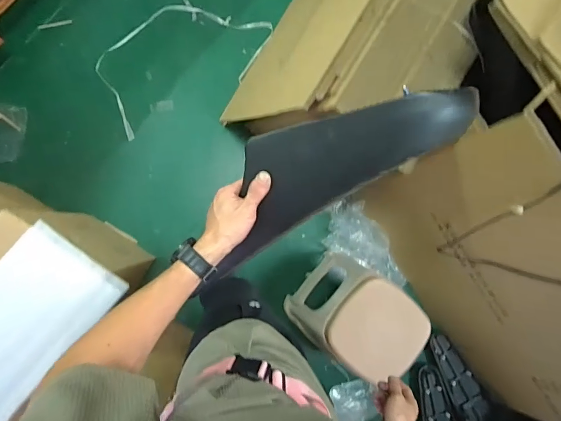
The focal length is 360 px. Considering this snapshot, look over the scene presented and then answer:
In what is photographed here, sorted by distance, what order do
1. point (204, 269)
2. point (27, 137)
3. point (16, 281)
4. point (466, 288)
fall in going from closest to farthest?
point (204, 269) < point (16, 281) < point (466, 288) < point (27, 137)

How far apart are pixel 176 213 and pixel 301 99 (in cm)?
70.1

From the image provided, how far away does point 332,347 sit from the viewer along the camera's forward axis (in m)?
1.045

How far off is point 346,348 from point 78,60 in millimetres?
1605

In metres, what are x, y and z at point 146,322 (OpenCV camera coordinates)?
(-0.161, 0.134, 0.435)

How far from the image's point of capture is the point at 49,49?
4.987ft

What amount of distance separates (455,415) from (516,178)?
110.9 centimetres

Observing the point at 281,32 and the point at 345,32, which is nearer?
the point at 345,32

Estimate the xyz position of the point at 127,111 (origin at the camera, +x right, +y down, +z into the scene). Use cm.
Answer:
(-61.9, -40.2, 146.0)

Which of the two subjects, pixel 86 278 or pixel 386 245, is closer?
pixel 86 278

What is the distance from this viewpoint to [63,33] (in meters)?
1.523

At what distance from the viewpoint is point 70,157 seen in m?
1.411

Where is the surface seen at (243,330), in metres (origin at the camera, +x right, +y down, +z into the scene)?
(-0.061, 0.196, 0.589)

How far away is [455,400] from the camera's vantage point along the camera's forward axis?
4.892 ft

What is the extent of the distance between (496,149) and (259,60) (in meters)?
0.930

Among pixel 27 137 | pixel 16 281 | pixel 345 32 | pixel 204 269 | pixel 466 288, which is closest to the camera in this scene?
pixel 204 269

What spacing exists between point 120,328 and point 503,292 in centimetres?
112.8

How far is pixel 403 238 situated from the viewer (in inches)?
53.77

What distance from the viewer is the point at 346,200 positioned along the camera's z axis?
5.010ft

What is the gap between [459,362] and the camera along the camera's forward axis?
151.5cm

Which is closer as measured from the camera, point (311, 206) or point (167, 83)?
point (311, 206)

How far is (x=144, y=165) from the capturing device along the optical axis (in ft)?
4.727

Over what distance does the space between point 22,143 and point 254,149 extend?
1.316 meters
